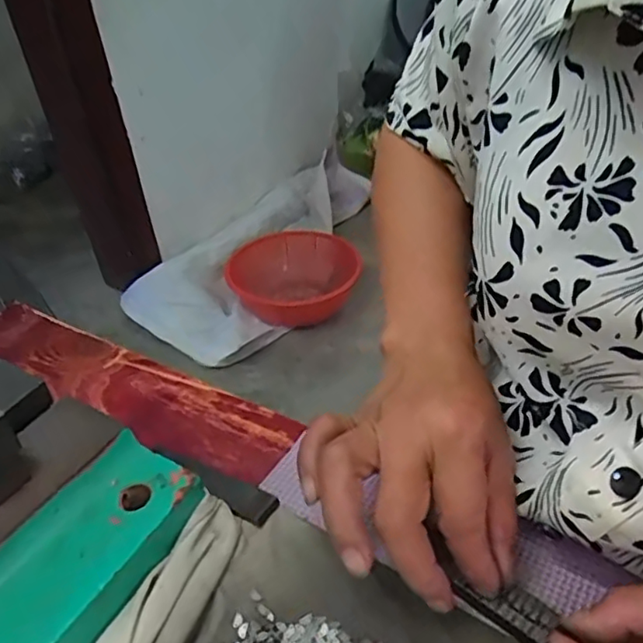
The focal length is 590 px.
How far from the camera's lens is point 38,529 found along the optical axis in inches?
10.12

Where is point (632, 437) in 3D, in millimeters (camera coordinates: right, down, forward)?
(129, 48, 244)

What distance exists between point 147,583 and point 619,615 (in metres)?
0.20

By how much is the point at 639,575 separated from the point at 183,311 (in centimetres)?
165.0

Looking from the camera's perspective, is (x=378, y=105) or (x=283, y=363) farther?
(x=378, y=105)

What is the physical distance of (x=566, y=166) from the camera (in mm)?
238

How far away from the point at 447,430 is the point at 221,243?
1.77 m

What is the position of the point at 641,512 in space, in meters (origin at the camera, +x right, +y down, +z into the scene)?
(0.126, 0.075, 0.231)

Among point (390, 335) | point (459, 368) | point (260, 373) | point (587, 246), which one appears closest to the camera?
point (587, 246)

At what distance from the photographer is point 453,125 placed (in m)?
0.33

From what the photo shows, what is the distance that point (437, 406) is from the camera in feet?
0.87

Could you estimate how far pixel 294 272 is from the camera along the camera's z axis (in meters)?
1.86

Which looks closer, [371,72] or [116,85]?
[116,85]

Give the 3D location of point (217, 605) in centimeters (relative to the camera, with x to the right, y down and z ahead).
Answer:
(-4.9, 13.3, 27.3)

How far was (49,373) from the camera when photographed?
0.43 meters

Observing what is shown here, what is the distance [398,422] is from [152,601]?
0.13 metres

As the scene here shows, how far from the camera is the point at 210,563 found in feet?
0.91

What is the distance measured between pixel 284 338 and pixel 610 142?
144.6 centimetres

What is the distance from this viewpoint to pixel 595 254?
229 mm

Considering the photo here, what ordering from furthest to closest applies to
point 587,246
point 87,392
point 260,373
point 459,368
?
point 260,373 → point 87,392 → point 459,368 → point 587,246

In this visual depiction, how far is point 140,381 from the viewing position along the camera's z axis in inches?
16.60

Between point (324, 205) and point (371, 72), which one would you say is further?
point (371, 72)

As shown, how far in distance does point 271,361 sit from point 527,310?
1353 millimetres
